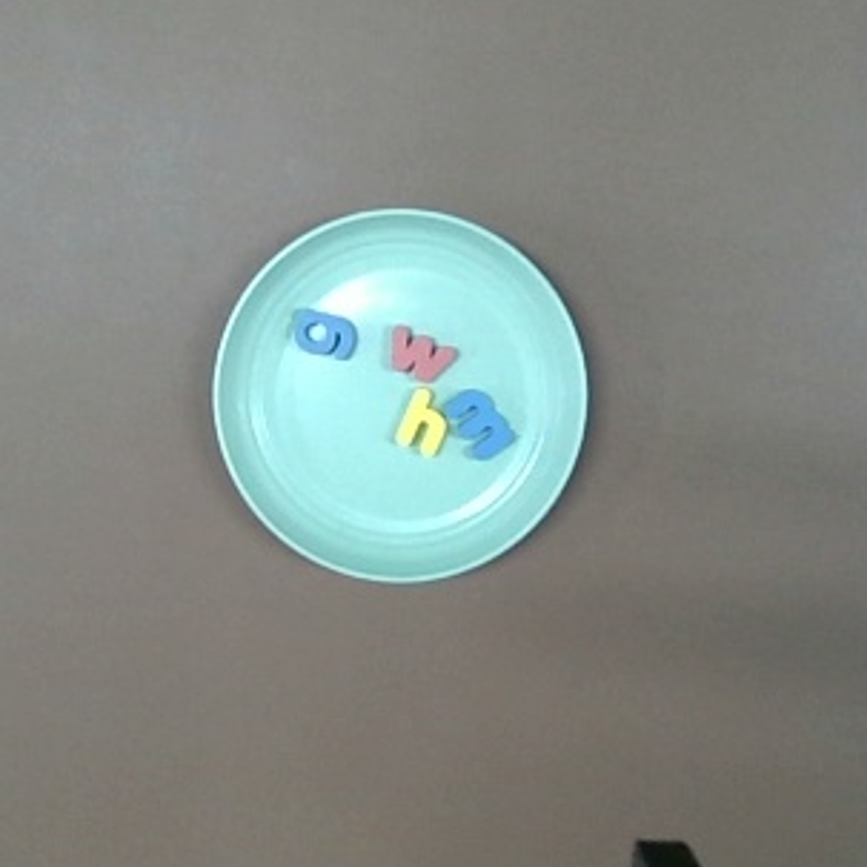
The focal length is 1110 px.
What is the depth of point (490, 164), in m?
0.596
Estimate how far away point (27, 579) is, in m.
0.649
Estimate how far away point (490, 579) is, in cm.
63.1
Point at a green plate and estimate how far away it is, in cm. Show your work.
Position in the image: (381, 479)
Edges: (213, 396), (585, 396)
Apparent span = 585 - 213 = 372 px
Real span ≈ 19.9 cm
Distance = focal length · real span / apparent span = 1110 · 19.9 / 372 = 59.4 cm
